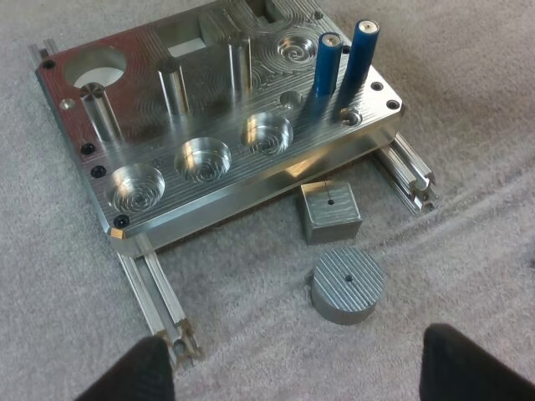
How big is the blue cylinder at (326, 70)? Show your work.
True size ~ 4.9 cm
Edges: (324, 95), (331, 32)
Apparent size = sqrt((331 - 324)**2 + (95 - 32)**2) = 63 px
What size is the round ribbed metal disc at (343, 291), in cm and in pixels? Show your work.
True size ~ 5.4 cm
Edges: (332, 321), (360, 251)
Apparent size = sqrt((360 - 332)**2 + (321 - 251)**2) = 75 px
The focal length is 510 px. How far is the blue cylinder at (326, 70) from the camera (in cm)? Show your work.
Distance from the camera = focal length * true size / apparent size = 510 * 4.9 / 63 = 39.7 cm
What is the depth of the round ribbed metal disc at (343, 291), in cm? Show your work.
Distance from the camera = focal length * true size / apparent size = 510 * 5.4 / 75 = 36.7 cm
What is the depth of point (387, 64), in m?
0.502
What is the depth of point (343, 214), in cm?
38.2
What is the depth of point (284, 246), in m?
0.399
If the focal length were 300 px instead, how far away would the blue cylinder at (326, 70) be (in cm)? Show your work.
Distance from the camera = focal length * true size / apparent size = 300 * 4.9 / 63 = 23.3 cm
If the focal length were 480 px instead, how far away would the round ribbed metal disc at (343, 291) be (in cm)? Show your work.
Distance from the camera = focal length * true size / apparent size = 480 * 5.4 / 75 = 34.6 cm
